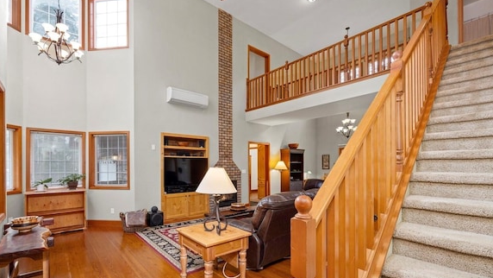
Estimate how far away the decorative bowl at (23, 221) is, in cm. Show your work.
Opposite edges: (11, 222), (39, 219)
Physical size ≈ 25.7 cm
Size in pixels = √((39 − 11)² + (222 − 219)²) = 28 px
Focal length ≈ 230 px
Distance = focal length × physical size / size in pixels = 230 × 25.7 / 28 = 211.1 cm
